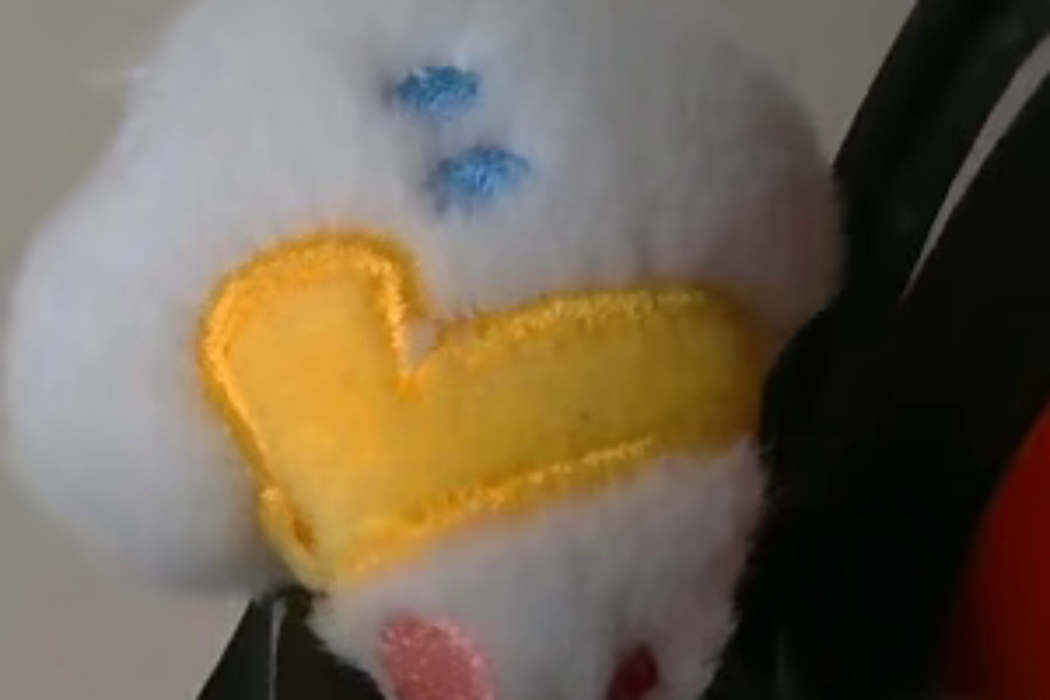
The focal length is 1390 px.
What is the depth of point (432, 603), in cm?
6.8
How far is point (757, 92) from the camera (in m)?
0.077
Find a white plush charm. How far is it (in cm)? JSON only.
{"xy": [407, 288], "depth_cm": 6.9}
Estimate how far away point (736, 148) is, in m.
0.074
